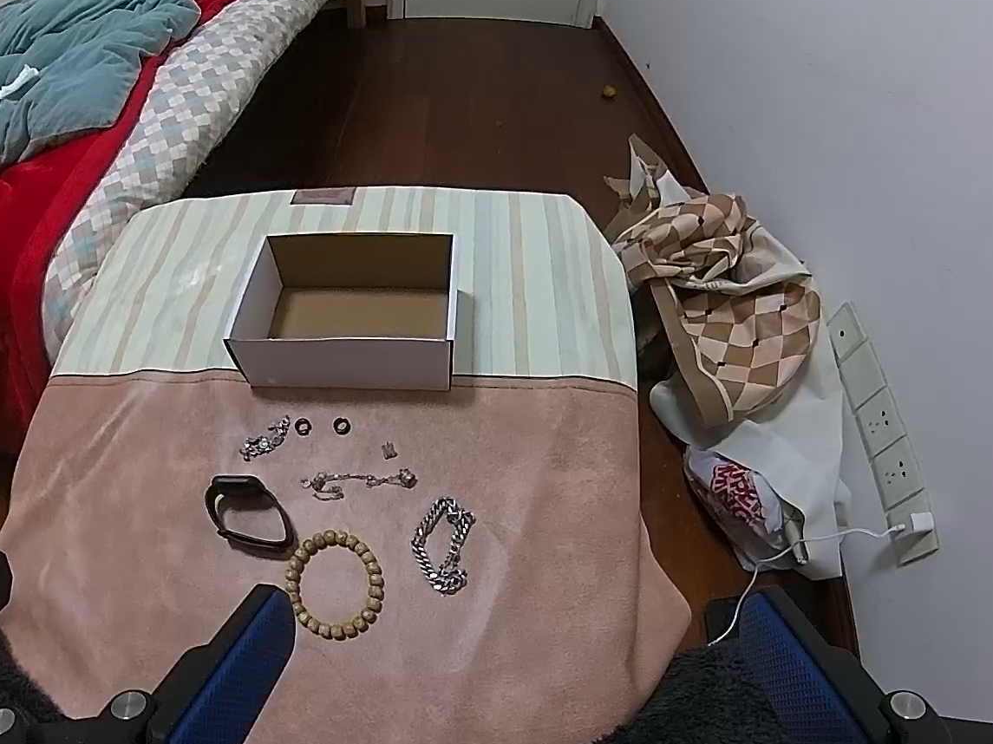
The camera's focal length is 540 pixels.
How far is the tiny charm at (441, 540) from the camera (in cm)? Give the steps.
Actual size ≈ 6.9 cm
Edge pixels: (435, 589), (447, 497)
Size in pixels = √((447 - 435)² + (589 - 497)²) = 93 px
Depth = focal length · actual size / size in pixels = 540 · 6.9 / 93 = 40.1 cm
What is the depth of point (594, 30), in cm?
189.7
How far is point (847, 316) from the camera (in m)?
0.77
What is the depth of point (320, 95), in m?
1.40
